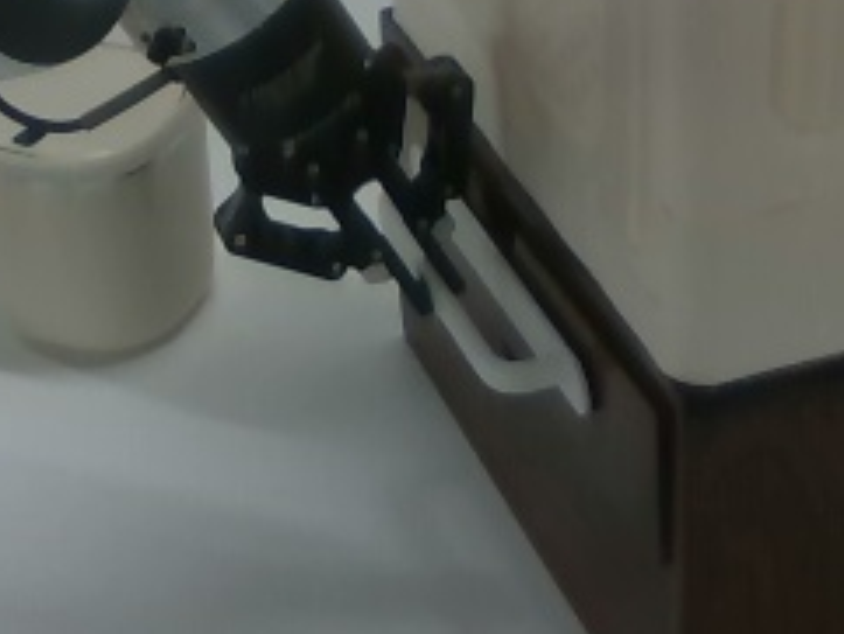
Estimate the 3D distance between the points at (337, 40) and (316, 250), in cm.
10.6
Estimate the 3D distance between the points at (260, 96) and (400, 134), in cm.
8.1
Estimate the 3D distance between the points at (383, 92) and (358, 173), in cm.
3.8
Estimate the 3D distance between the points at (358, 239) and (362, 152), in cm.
4.7
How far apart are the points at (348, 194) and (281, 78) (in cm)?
7.8
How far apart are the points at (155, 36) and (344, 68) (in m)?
0.082
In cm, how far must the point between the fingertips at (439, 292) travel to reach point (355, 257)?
5.1
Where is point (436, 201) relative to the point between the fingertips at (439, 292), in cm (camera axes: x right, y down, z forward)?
-0.6, -4.1, -3.0
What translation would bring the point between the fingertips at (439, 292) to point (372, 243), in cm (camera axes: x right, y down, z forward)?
-3.4, -2.3, -3.3
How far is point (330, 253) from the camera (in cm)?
93.5
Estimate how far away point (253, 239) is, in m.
0.924
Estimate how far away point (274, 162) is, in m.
0.910
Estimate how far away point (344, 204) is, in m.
0.919
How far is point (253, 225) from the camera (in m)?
0.930
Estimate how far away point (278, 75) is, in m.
0.863
